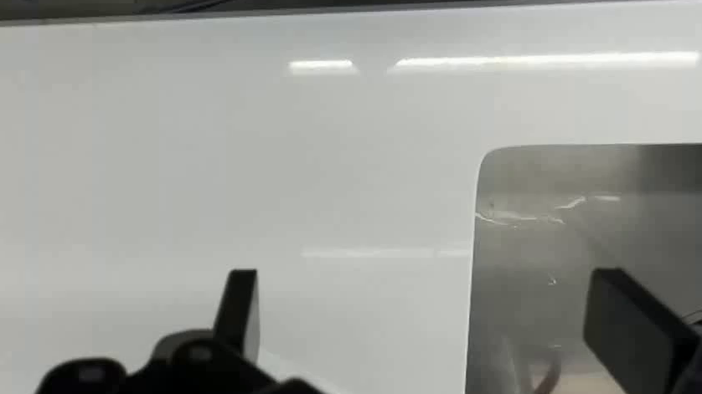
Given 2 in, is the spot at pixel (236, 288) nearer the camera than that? No
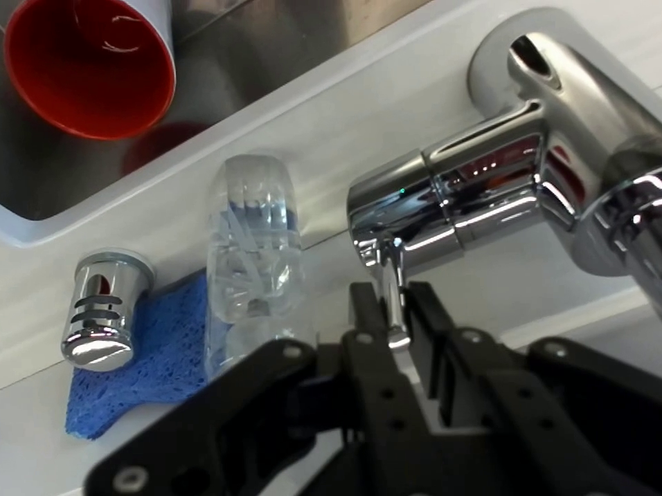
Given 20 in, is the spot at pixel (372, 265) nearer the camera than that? Yes
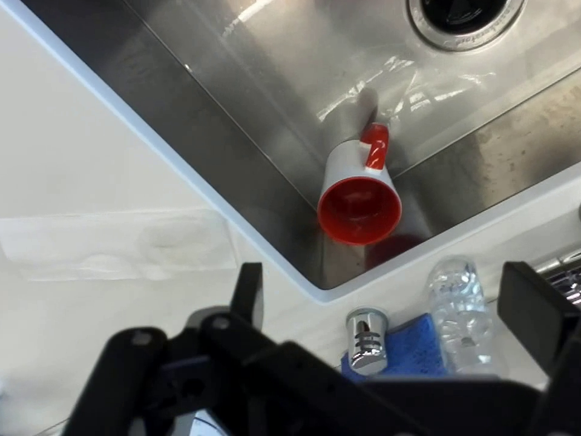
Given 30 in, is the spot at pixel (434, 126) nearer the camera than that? Yes
